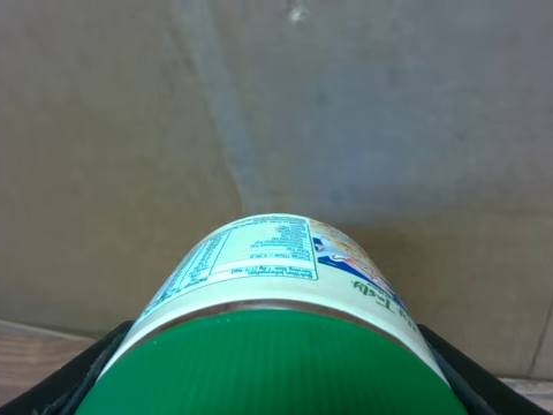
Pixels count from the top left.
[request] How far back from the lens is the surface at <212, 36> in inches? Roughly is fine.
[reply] 5 inches
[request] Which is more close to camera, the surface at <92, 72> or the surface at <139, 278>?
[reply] the surface at <92, 72>
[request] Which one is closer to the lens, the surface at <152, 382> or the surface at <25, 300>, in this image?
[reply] the surface at <152, 382>
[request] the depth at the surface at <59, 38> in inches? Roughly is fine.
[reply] 6 inches
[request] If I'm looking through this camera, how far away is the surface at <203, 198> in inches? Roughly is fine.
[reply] 8 inches
